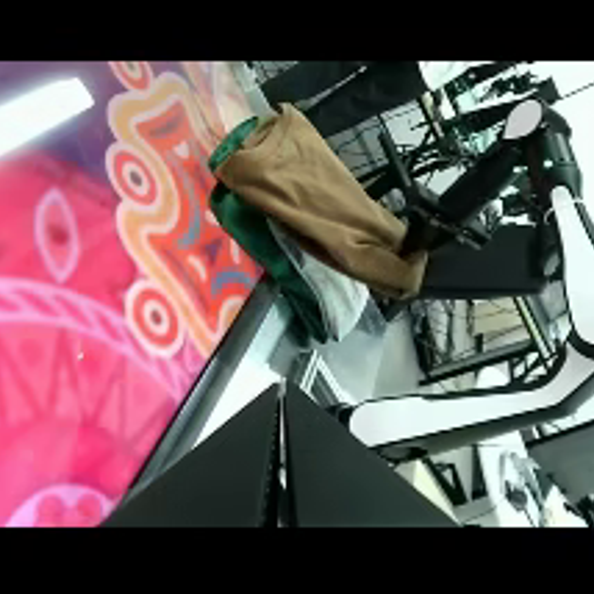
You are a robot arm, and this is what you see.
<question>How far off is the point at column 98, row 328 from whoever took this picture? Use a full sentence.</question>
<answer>Relative to the camera, the point at column 98, row 328 sits at a depth of 24.9in.</answer>
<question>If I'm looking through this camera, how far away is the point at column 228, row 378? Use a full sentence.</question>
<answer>The photo places the point at column 228, row 378 at a depth of 31.3in.</answer>
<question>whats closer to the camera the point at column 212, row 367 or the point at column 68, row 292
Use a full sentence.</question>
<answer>The point at column 212, row 367 and the point at column 68, row 292 differ in depth, and the closer of them is the point at column 68, row 292.</answer>
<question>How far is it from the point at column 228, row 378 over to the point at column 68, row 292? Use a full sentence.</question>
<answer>The point at column 68, row 292 lies at a distance from the point at column 228, row 378 of about 9.8in.</answer>
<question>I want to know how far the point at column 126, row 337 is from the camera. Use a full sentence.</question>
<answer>The photo places the point at column 126, row 337 at a depth of 26.1in.</answer>
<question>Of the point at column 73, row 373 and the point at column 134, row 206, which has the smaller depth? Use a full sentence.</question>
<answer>From the camera's viewpoint, the closer of the point at column 73, row 373 and the point at column 134, row 206 is the point at column 73, row 373.</answer>
